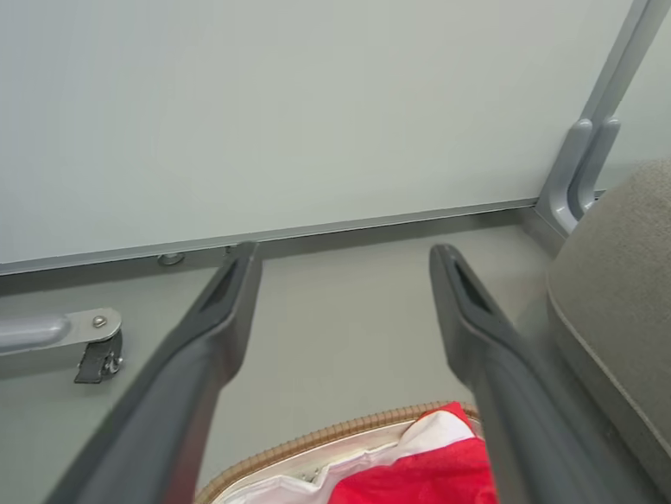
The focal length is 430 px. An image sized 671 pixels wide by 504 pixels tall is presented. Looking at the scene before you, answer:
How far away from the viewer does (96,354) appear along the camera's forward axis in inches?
19.38

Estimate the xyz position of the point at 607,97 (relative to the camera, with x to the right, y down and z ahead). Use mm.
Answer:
(437, -248, 656)

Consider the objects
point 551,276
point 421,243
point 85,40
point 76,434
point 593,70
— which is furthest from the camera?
point 421,243

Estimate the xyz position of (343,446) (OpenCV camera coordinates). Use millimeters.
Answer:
(7, 167, 368)

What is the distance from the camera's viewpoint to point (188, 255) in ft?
2.28

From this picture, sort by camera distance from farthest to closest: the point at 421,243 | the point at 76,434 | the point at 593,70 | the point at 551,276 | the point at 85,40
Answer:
the point at 421,243
the point at 593,70
the point at 551,276
the point at 76,434
the point at 85,40

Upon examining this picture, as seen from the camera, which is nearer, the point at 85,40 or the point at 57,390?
the point at 85,40

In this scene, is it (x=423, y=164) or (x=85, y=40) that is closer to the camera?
(x=85, y=40)

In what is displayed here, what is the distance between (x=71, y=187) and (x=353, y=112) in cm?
35.9

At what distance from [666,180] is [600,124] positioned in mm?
336

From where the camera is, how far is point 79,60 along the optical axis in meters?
0.41

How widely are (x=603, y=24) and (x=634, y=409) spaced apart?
0.50 metres

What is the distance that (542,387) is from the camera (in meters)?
0.07

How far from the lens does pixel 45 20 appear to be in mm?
375

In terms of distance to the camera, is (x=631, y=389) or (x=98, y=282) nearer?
(x=631, y=389)

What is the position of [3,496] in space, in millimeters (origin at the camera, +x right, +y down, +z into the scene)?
(-338, 251, 422)

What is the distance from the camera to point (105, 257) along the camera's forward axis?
579 mm

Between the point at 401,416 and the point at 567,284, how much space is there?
28.1cm

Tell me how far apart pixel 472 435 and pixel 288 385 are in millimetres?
260

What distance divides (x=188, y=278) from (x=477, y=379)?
24.84 inches

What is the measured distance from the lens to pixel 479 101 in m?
0.59

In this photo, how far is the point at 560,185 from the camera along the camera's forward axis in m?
0.74

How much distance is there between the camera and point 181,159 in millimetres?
514
